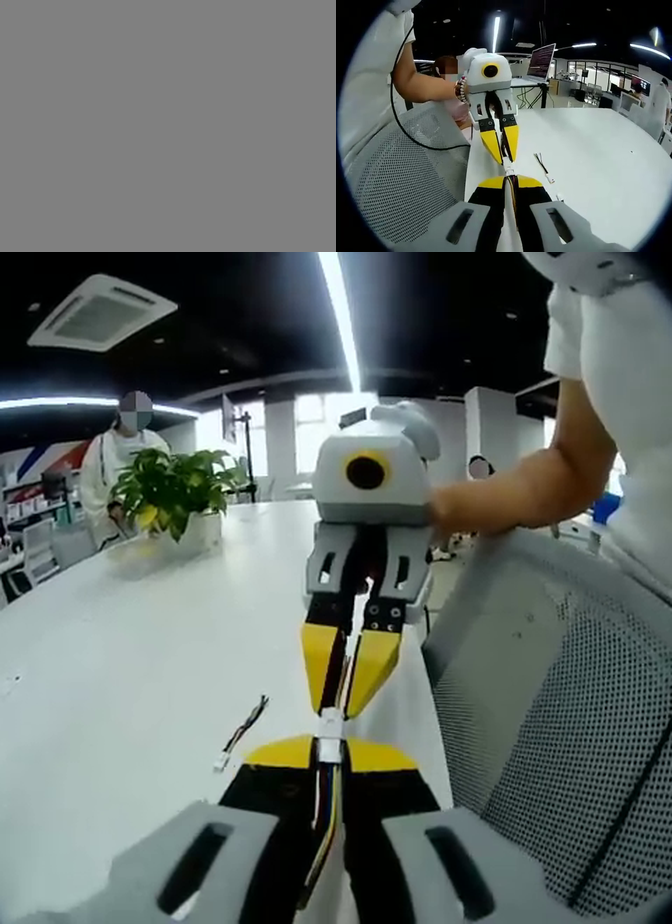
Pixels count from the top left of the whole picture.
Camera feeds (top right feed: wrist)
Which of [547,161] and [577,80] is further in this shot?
[577,80]

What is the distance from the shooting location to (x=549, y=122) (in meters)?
0.46

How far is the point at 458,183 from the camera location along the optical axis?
217 mm

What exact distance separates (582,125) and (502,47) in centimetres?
595.0

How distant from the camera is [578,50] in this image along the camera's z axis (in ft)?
12.29

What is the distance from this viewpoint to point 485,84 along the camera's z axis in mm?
176

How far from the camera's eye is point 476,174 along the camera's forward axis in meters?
0.23

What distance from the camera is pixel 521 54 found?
5.28 meters

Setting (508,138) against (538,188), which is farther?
(508,138)

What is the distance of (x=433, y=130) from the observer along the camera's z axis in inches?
8.38

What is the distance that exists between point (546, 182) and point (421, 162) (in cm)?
25.4

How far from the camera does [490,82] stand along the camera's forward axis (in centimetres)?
17.4

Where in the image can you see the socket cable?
(513, 202)

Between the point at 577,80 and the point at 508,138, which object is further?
the point at 577,80

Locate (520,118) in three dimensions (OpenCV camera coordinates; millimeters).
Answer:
(57, -41, 501)

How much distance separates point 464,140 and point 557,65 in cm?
688.2

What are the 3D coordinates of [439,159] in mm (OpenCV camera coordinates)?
(-147, 69, 201)

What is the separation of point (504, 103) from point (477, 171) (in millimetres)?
167
